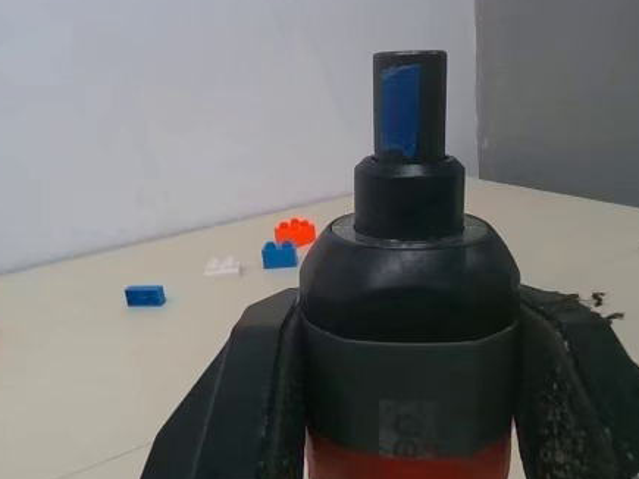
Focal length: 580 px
(1) what depth is the spot at <508, 304> at
Roughly is fine. Write numbers in words.
Solution: Eight centimetres
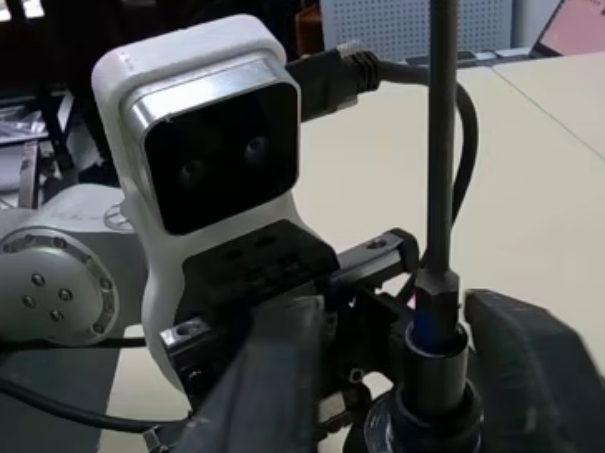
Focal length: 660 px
(2) what depth is the spot at <90, 340> at
Roughly is fine. Write numbers in words.
Solution: Twenty-seven centimetres
